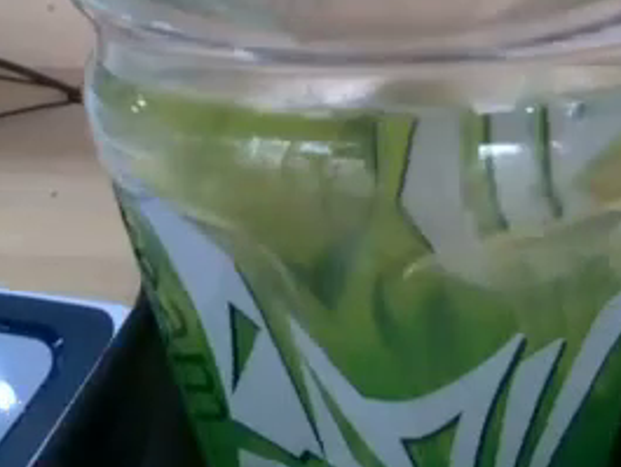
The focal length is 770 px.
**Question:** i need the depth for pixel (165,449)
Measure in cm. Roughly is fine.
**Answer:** Approx. 8 cm

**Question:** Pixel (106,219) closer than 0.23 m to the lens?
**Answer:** No

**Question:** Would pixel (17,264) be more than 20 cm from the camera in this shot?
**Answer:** Yes

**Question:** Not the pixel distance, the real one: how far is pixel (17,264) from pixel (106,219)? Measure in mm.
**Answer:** Approx. 47 mm

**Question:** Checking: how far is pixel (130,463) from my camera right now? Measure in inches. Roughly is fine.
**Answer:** Approx. 3 in

